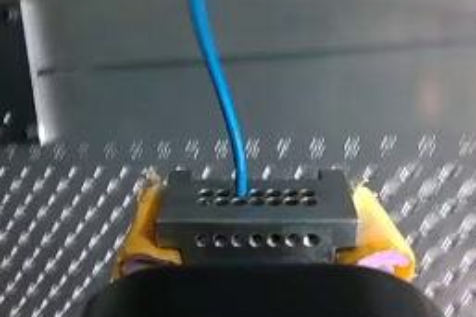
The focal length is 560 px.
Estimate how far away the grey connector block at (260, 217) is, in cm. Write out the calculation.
Real span: about 3.9 cm
Edge pixels: (156, 217), (356, 217)
Span in the image = 356 - 156 = 200 px
Depth = focal length * real span / span in the image = 560 * 3.9 / 200 = 10.9 cm
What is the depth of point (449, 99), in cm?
29.3
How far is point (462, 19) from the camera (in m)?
0.285
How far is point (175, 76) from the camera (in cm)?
34.3
